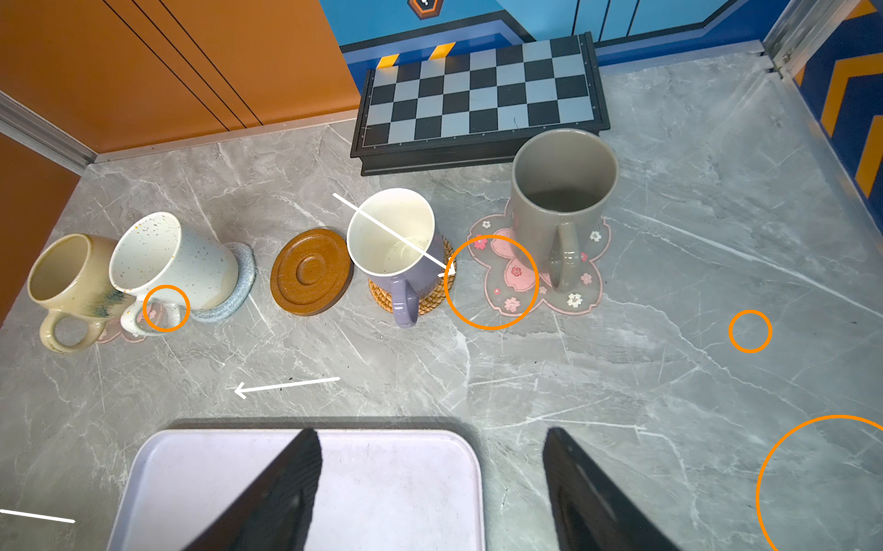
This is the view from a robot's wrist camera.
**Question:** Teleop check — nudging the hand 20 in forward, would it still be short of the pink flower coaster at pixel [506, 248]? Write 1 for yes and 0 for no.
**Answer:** 0

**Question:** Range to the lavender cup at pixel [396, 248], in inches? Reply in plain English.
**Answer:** In camera coordinates, the lavender cup at pixel [396, 248] has a depth of 14.7 in.

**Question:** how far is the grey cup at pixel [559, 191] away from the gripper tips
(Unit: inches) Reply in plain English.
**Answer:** Distance from the fingertips to the grey cup at pixel [559, 191]: 11.1 in.

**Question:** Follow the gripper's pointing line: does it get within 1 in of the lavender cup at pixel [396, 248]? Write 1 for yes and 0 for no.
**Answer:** 0

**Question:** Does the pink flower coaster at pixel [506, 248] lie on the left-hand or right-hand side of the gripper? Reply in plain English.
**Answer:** Relative to the gripper, the pink flower coaster at pixel [506, 248] is on the right.

